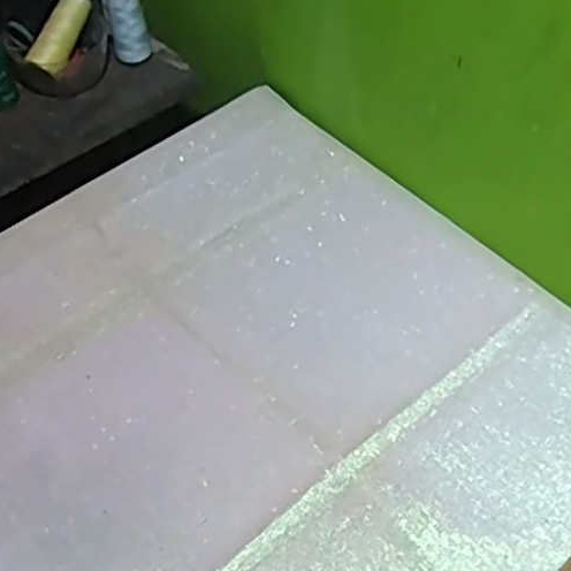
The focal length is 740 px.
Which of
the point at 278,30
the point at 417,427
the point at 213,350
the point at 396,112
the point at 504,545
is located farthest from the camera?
the point at 278,30

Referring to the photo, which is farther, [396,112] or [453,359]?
[396,112]

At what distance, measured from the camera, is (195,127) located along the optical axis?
87.6cm

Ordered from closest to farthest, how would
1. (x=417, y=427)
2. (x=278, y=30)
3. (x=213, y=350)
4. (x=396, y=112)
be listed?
1. (x=417, y=427)
2. (x=213, y=350)
3. (x=396, y=112)
4. (x=278, y=30)

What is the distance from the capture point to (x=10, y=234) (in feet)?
2.571

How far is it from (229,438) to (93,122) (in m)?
0.481

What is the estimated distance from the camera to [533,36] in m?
0.590

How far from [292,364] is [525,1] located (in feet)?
1.152

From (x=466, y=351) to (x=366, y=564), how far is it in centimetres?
22.3

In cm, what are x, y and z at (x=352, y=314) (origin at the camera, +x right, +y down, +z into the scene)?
(6.5, 2.9, 72.2)

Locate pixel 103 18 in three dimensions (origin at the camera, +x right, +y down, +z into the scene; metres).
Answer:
(-0.228, -0.331, 0.949)

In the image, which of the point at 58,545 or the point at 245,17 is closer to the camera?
the point at 58,545

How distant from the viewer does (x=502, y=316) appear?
27.79 inches

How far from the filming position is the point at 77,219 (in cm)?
78.3

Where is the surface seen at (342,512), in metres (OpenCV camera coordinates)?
(0.046, 0.183, 0.584)

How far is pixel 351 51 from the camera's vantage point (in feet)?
2.628

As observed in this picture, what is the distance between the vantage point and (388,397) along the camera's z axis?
0.652 metres

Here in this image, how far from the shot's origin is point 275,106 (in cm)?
89.0

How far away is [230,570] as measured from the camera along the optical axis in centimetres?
55.8

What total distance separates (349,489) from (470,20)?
40.2 cm

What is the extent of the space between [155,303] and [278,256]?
0.441ft

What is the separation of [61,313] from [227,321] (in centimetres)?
16.4

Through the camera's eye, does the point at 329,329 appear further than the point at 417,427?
Yes
